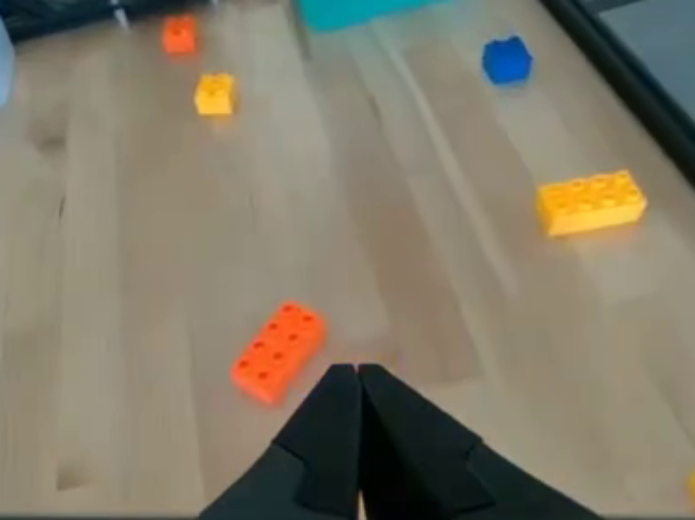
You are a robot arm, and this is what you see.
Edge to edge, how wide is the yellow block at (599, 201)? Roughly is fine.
4cm
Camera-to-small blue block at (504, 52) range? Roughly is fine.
53cm
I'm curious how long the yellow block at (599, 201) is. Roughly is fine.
7cm
